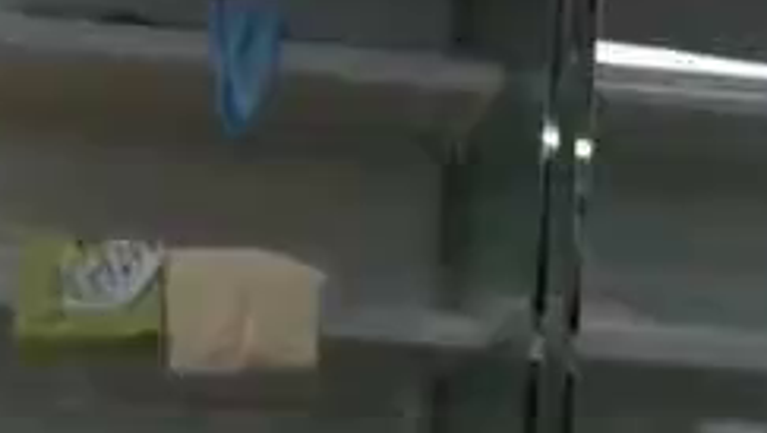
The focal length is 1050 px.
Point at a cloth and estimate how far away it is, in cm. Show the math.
Position in the image: (241, 292)
Edge pixels: (168, 312), (317, 312)
Span in the image = 317 - 168 = 149 px
Real span ≈ 18.6 cm
Depth = focal length * real span / span in the image = 1050 * 18.6 / 149 = 131.1 cm
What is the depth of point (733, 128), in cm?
143.3
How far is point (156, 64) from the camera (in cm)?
140.2
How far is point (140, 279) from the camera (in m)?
1.315
